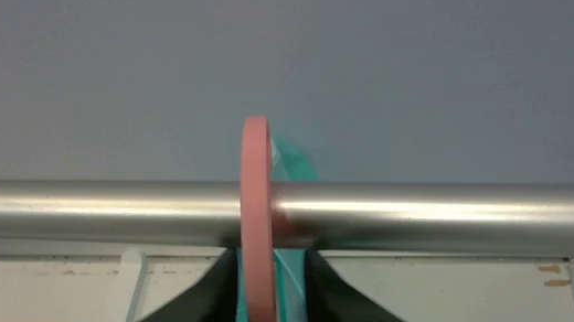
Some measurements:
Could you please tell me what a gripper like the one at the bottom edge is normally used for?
It is normally used for grasping and holding objects.
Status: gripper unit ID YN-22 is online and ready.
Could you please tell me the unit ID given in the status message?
It is YN-22.
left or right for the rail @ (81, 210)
left
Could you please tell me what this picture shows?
It shows a shiny metal bar running across the view, with a pinkish-red strip and some teal material in front of it and dark gripper fingers at the bottom edge.
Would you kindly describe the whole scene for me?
A polished metal bar crosses the scene horizontally, with a plain grey surface above it and a pale, slightly marked surface below. A pinkish-red strip stands upright in front of the bar, with translucent teal material close by. Dark, blurry gripper fingers reach in from the bottom edge.
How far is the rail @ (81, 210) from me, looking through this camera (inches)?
4.9
